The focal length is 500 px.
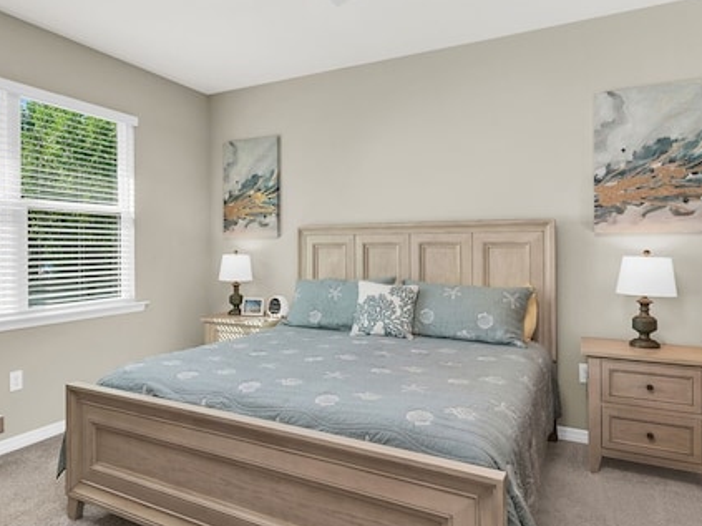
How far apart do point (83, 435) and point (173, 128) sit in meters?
2.83

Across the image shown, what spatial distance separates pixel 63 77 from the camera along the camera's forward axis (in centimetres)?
331

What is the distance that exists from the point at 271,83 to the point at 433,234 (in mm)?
2007

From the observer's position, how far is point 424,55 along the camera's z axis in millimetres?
3671

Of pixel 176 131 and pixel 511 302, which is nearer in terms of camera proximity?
pixel 511 302

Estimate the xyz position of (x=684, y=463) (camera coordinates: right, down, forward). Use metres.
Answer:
(1.67, 1.00, 2.60)

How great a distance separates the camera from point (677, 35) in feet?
9.86

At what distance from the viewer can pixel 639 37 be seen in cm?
309

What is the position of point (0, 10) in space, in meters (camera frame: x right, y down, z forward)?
(-2.13, -1.53, 2.90)

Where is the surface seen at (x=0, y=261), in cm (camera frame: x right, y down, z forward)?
(-218, -1, 300)

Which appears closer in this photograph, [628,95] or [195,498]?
[195,498]

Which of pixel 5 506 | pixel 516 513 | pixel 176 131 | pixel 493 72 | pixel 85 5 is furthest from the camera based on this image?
pixel 176 131

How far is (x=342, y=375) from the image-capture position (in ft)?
7.25

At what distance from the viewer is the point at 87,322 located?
3511 millimetres

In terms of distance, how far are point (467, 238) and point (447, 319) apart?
683mm

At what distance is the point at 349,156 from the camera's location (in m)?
3.99

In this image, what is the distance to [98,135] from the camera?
3625 mm

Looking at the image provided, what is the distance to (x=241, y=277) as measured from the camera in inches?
162

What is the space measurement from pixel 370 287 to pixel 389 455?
183 cm

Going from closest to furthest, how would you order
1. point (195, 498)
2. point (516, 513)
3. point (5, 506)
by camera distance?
point (516, 513), point (195, 498), point (5, 506)

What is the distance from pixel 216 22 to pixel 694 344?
11.4 ft

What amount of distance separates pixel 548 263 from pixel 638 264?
55 centimetres
